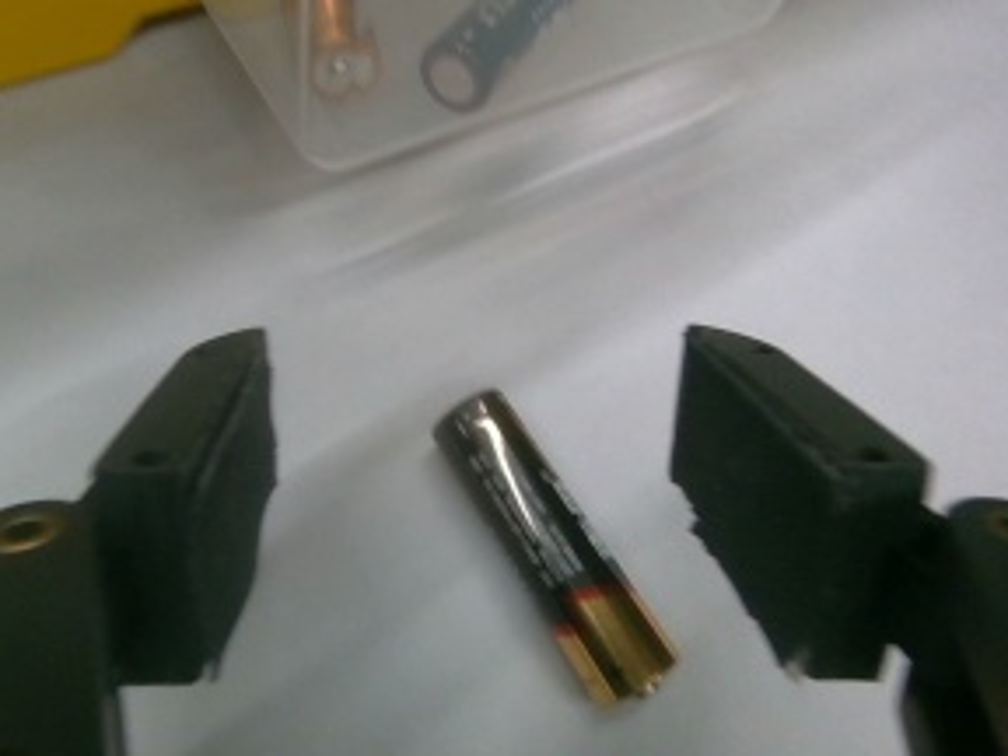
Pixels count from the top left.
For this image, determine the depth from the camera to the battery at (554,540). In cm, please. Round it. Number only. 11
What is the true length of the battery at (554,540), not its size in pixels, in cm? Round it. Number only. 5
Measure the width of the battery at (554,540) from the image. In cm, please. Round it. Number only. 1
